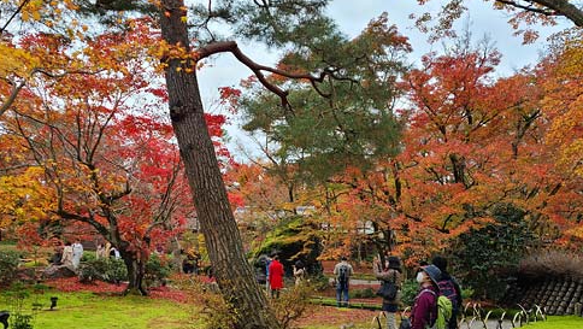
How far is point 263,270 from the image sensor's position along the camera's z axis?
18984mm

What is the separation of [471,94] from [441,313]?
11.0 meters

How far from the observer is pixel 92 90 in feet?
34.4

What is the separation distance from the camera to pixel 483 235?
1532 cm

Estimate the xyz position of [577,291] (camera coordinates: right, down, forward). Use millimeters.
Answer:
(7537, 3366, 13376)

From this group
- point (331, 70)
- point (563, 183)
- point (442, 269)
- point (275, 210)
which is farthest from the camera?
point (275, 210)

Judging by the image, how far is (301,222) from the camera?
2001 centimetres

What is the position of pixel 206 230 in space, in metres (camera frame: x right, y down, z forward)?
(-1.23, 0.96, 6.94)

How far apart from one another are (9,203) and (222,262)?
2961 millimetres

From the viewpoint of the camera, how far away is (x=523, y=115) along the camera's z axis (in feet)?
53.9

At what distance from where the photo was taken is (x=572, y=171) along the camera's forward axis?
1354 centimetres

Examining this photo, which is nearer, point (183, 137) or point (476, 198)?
point (183, 137)

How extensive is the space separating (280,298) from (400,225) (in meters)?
7.79

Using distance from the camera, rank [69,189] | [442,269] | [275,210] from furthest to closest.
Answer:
[275,210] → [69,189] → [442,269]

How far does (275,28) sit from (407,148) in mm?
7537

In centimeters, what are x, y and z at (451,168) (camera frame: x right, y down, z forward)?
(526, 14, 1666)

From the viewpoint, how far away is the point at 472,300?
1546cm

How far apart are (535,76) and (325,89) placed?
10.6 meters

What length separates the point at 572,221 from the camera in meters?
16.8

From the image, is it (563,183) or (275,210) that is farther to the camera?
(275,210)

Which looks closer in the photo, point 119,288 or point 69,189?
point 69,189

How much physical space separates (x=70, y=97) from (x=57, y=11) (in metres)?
4.14

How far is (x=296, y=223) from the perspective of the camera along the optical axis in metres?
20.1
